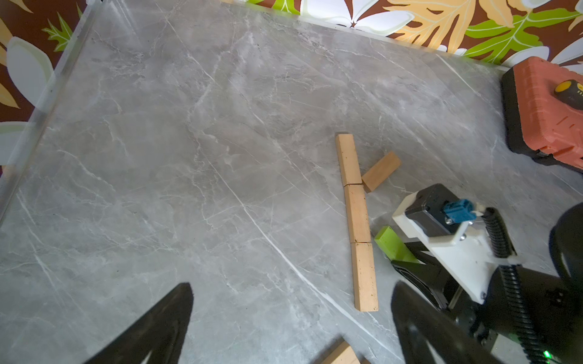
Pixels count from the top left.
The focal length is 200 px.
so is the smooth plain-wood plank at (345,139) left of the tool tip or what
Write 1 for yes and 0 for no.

0

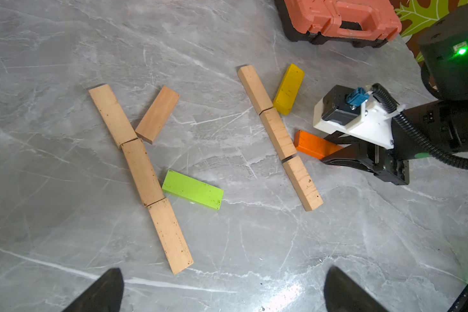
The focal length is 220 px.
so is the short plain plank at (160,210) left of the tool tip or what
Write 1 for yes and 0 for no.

1

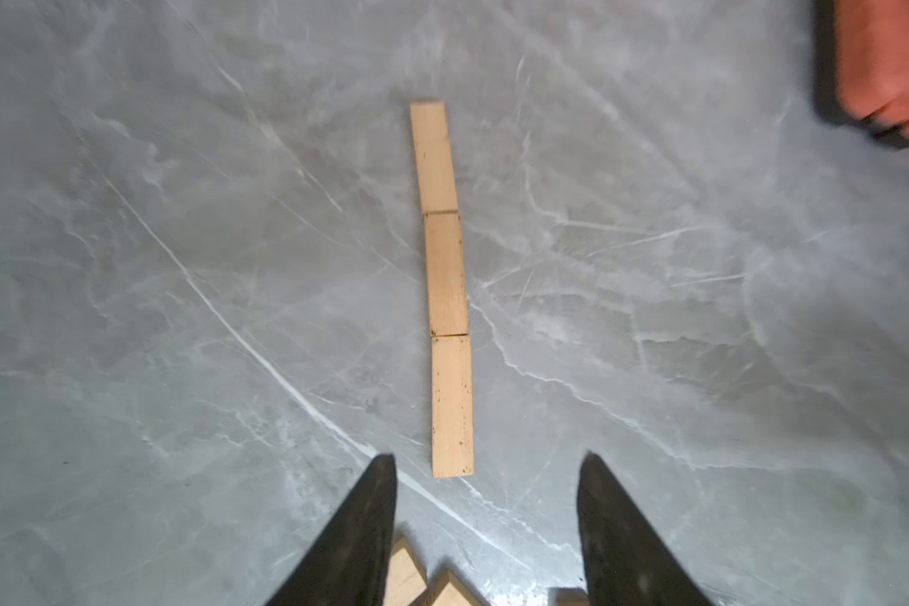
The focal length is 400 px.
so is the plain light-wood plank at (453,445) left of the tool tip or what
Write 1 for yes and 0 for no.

1

